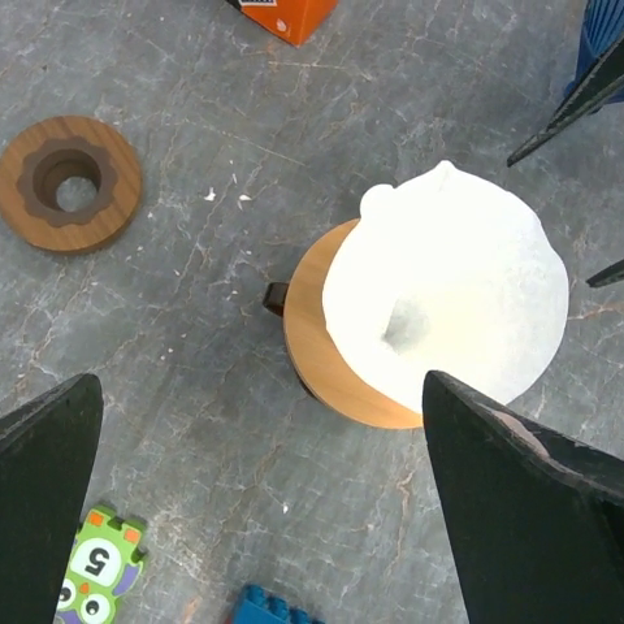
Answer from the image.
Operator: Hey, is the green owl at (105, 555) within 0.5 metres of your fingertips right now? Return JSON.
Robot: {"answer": true}
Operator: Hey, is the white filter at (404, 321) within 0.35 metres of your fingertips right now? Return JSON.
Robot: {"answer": true}
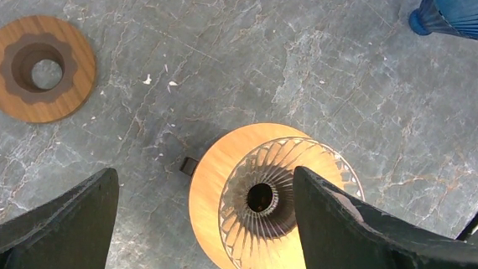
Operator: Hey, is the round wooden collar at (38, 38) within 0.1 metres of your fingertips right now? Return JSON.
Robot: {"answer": false}
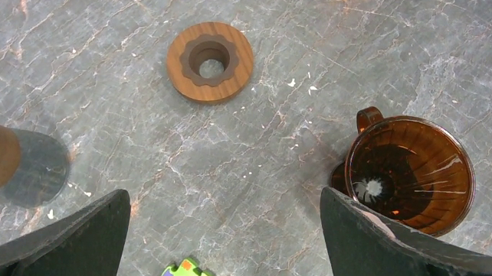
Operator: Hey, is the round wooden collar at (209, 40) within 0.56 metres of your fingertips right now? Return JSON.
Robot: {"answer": true}
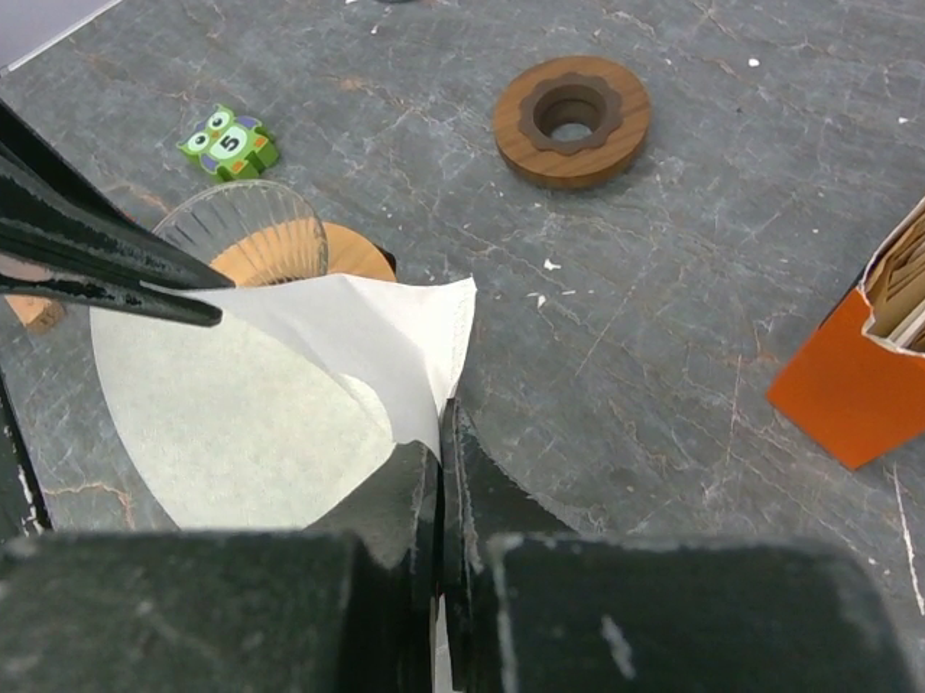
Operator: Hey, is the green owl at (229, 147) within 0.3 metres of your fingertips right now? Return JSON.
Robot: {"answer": false}
